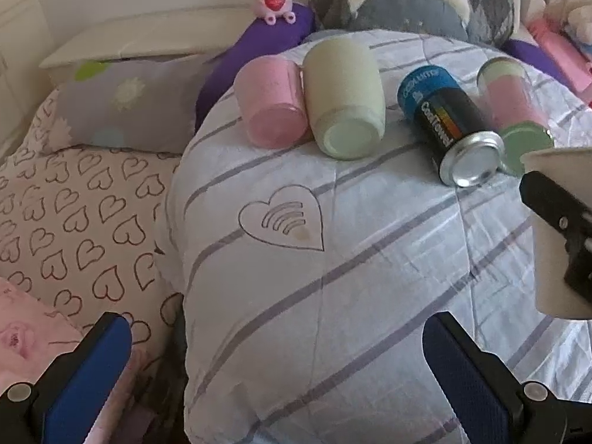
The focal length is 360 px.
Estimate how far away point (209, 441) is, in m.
0.271
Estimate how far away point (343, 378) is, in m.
0.199
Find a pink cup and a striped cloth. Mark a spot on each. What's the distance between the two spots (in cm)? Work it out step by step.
Pink cup: at (268, 84), depth: about 30.5 cm
Striped cloth: at (310, 267), depth: about 24.6 cm
Difference in the image plane: about 15.3 cm
Depth difference = 30.5 - 24.6 = 5.9 cm
Distance = sqrt(difference in the image plane^2 + depth difference^2) = sqrt(15.3^2 + 5.9^2) = 16.4 cm
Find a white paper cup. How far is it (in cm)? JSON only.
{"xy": [574, 174], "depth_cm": 12.9}
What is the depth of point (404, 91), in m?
0.321
